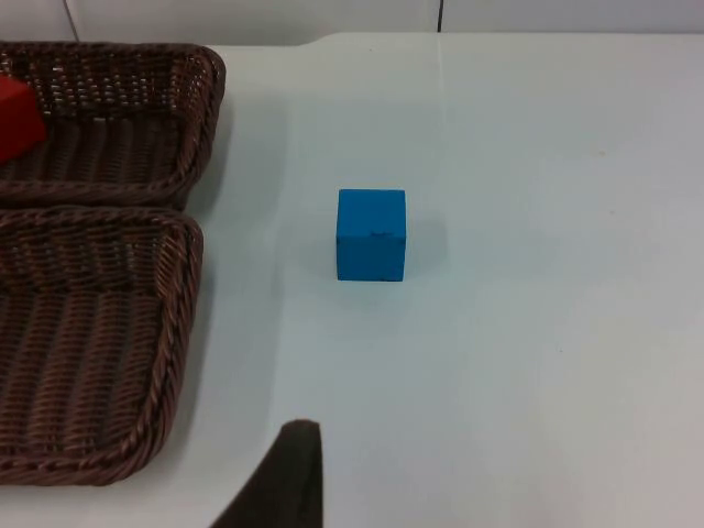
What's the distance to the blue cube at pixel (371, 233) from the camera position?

46.4 centimetres

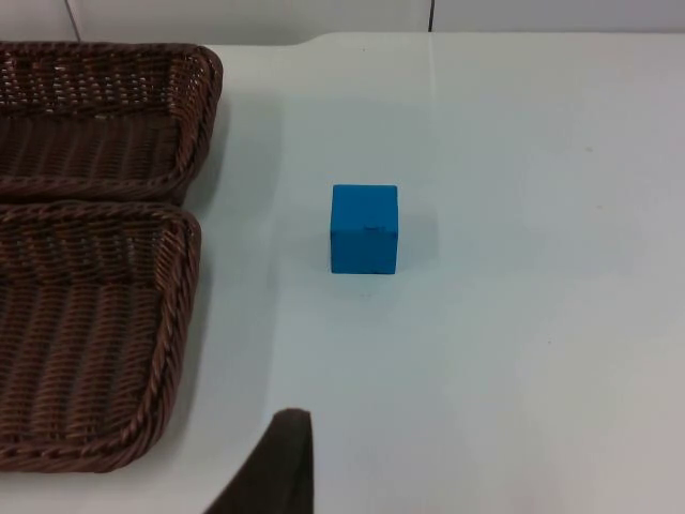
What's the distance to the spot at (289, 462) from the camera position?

9.4 centimetres

